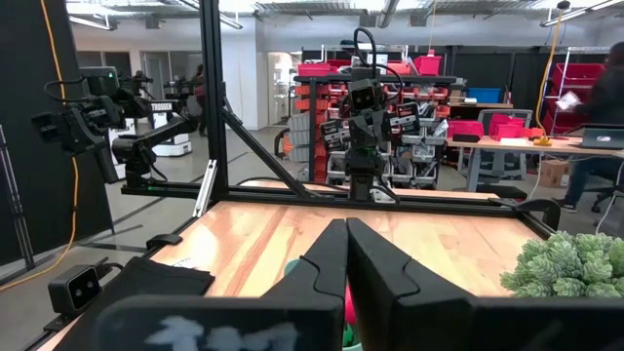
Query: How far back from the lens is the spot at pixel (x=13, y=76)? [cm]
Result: 191.7 centimeters.
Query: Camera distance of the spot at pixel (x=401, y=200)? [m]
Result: 0.851 meters.
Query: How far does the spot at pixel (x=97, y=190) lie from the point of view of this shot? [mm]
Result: 2361 millimeters.
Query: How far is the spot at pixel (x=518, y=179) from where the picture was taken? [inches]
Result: 122.5 inches.
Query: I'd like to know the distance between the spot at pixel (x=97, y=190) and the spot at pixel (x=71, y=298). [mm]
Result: 2364 millimeters.
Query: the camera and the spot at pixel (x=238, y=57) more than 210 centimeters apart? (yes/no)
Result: Yes.
